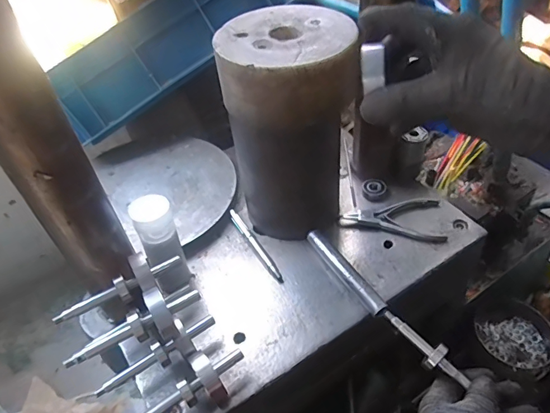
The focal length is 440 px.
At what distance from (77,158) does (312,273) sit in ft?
0.985

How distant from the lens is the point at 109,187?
661 millimetres

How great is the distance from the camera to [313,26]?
1.513 ft

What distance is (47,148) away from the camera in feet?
1.181

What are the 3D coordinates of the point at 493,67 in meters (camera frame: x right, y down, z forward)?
(0.145, -0.092, 0.291)

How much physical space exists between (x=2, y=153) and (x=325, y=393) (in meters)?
0.646

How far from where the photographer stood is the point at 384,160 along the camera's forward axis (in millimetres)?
645

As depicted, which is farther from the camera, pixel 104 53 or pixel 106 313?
pixel 104 53

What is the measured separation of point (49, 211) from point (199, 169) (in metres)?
0.299

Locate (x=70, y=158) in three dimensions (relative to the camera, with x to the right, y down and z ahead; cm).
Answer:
(-17.5, -4.1, 37.9)

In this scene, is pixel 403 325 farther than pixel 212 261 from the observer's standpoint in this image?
No

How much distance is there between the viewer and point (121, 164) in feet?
2.297

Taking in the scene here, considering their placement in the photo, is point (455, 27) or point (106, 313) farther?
point (106, 313)

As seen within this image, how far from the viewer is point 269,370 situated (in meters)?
0.460

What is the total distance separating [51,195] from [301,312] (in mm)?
288

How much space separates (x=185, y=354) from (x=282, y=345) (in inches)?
4.17

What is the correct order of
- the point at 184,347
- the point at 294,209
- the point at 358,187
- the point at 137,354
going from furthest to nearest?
the point at 358,187 > the point at 294,209 > the point at 137,354 > the point at 184,347

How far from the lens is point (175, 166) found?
689mm

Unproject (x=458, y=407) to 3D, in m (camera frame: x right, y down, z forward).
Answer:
(0.157, 0.172, 0.367)

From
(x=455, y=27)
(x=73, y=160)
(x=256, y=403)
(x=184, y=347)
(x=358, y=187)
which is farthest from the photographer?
(x=256, y=403)

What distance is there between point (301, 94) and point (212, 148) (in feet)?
1.049

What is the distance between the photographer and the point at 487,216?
0.721 metres

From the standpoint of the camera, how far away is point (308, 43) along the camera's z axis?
43.3 centimetres
